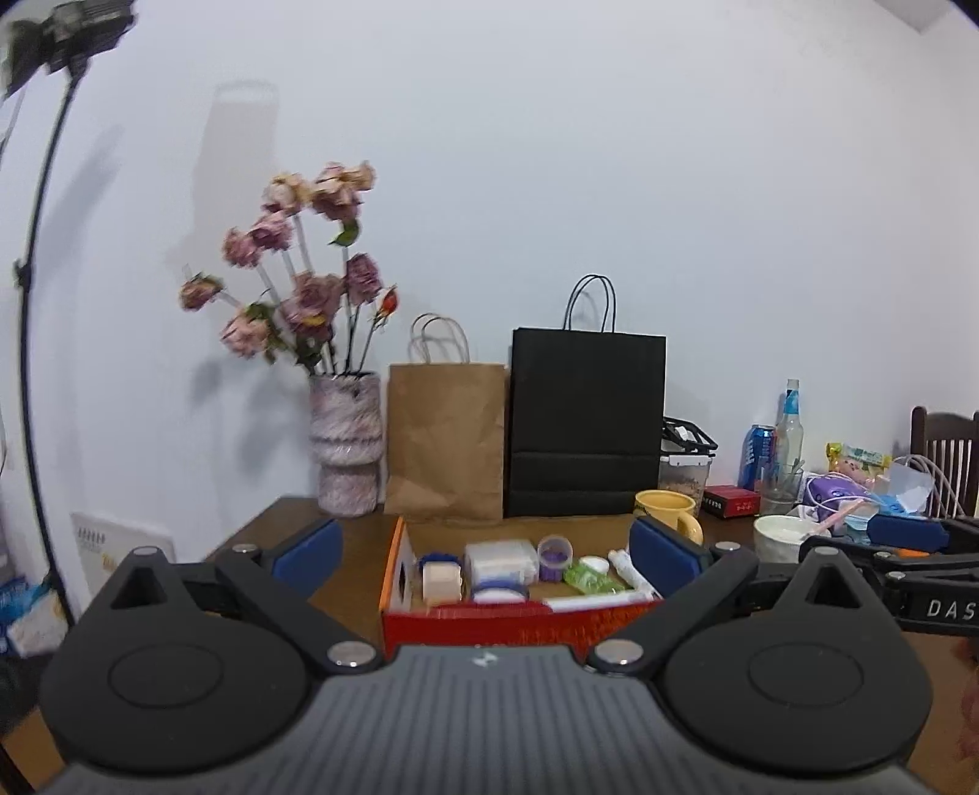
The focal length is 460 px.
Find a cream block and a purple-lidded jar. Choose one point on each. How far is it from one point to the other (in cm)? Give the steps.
Cream block: pixel (443, 581), depth: about 48.2 cm
Purple-lidded jar: pixel (556, 555), depth: about 55.2 cm
Offset across the image: about 13.6 cm
Depth offset = 55.2 - 48.2 = 7.0 cm
Total distance = sqrt(offset across the image^2 + depth offset^2) = sqrt(13.6^2 + 7.0^2) = 15.3 cm
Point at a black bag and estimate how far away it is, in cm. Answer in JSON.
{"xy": [588, 428], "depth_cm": 72.4}
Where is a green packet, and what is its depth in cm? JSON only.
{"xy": [591, 578], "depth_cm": 49.9}
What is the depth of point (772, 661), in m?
0.05
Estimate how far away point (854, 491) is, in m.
0.59
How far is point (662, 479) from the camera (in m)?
0.74
